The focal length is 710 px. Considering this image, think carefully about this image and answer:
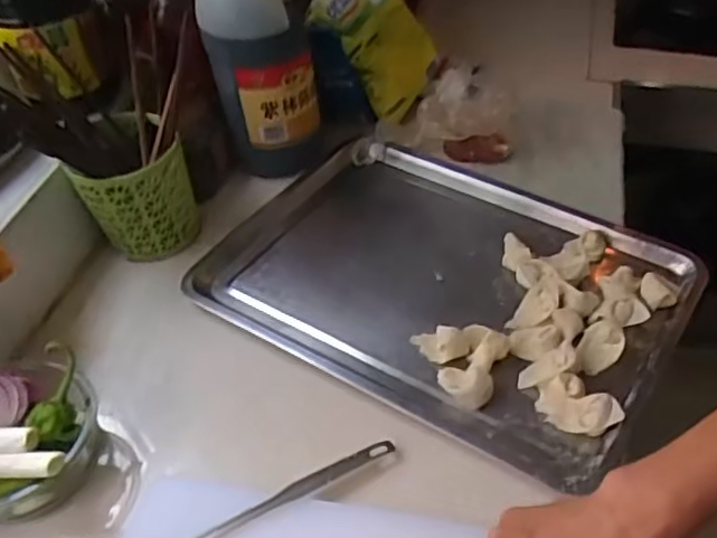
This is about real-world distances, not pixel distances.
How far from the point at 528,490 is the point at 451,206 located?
400 millimetres

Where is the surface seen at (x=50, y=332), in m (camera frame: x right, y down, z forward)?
(-0.323, 0.070, 0.807)

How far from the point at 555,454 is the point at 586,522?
0.751 feet

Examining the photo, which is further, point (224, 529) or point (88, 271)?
point (88, 271)

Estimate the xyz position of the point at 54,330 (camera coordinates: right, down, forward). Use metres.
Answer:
(-0.321, 0.068, 0.810)

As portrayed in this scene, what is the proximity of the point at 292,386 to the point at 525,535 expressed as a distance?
0.343 m

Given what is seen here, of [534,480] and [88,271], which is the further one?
[88,271]

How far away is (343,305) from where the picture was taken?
0.769m

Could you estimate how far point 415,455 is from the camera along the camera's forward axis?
0.627 m

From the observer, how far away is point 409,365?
69.7 cm

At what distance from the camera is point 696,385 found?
141.0 centimetres

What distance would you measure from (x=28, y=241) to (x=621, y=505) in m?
0.596

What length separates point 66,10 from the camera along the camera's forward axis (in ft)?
2.691

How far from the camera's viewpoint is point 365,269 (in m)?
0.803

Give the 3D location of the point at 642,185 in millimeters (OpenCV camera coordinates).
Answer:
(626, -186, 1492)

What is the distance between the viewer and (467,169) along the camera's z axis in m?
0.895

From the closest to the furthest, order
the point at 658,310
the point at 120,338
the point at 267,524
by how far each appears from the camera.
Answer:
the point at 267,524 → the point at 658,310 → the point at 120,338

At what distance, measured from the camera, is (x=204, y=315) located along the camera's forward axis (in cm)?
76.8

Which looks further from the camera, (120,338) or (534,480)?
(120,338)

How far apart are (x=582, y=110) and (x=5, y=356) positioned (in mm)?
787

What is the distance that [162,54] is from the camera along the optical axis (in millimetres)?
890

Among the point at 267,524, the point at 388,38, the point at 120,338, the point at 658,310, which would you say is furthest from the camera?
the point at 388,38

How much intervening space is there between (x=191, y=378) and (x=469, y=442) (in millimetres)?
294
